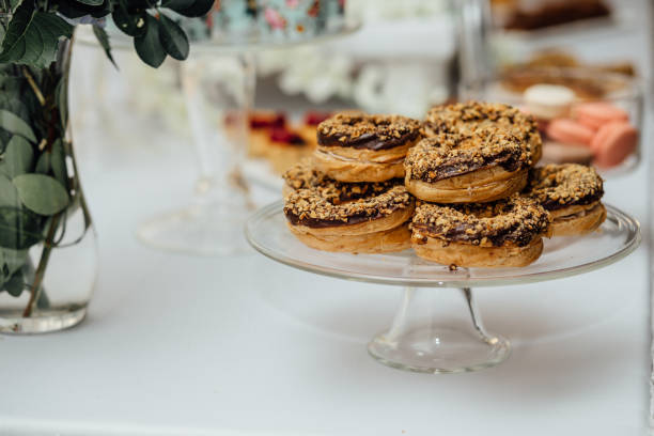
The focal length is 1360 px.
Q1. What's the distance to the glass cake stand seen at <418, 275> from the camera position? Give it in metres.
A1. 0.882 metres.

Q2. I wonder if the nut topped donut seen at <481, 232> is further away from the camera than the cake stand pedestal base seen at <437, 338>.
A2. No.

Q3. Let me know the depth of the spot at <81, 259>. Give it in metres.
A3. 1.035 metres.

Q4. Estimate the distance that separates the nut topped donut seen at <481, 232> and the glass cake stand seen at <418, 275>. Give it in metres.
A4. 0.049 metres.

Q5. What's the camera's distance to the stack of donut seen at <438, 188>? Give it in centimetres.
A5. 90.2 centimetres.

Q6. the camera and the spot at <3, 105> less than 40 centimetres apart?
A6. No.

